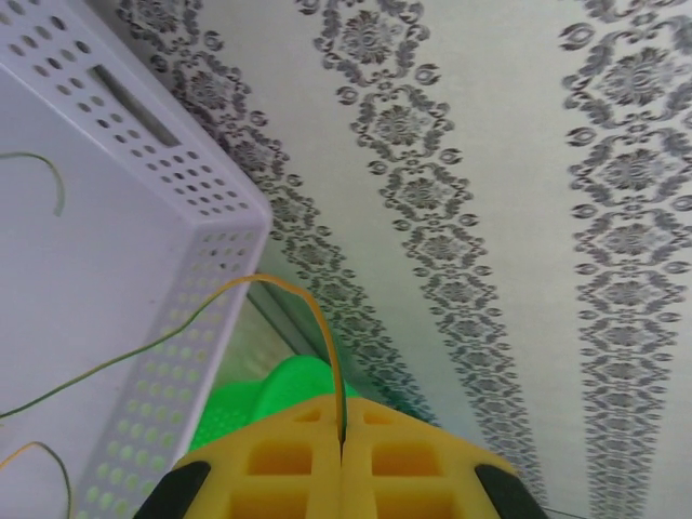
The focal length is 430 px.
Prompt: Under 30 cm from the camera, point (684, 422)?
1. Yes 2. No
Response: 2

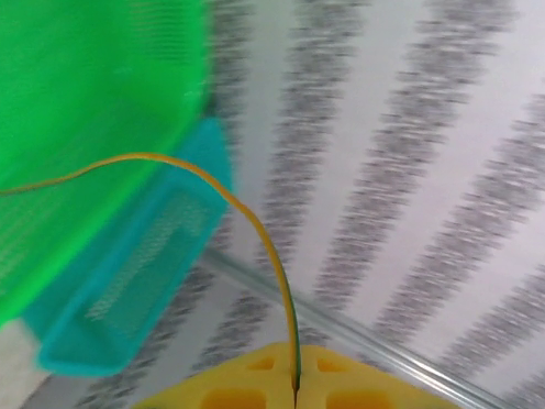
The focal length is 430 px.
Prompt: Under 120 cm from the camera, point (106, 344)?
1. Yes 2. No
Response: 1

